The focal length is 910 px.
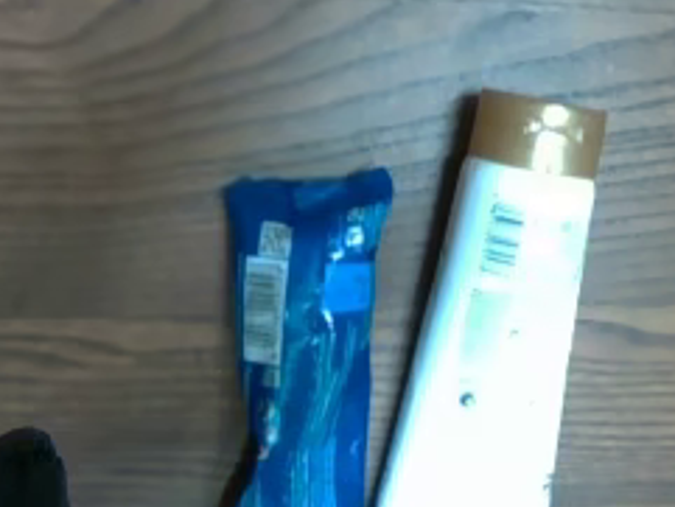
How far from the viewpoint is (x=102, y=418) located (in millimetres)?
362

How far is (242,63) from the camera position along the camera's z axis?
35.0 cm

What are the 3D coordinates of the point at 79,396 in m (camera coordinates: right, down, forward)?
(-0.089, 0.050, 0.361)

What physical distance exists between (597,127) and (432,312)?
0.298 feet

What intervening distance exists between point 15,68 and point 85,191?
0.050 m

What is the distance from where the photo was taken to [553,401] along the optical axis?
1.096ft

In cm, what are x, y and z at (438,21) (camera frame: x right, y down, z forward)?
(3.9, -9.1, 34.9)

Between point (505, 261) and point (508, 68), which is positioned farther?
point (508, 68)

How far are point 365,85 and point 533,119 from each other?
0.071 m

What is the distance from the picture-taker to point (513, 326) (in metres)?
0.323

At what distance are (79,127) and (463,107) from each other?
140 mm

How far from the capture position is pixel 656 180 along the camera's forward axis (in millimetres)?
358

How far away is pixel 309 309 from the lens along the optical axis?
1.073 ft

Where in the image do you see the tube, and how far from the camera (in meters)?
[483,368], 0.329 meters

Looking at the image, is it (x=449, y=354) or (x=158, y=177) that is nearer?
(x=449, y=354)

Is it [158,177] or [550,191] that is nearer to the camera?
[550,191]

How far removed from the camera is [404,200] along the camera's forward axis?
0.356m

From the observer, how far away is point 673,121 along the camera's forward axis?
35.5 centimetres
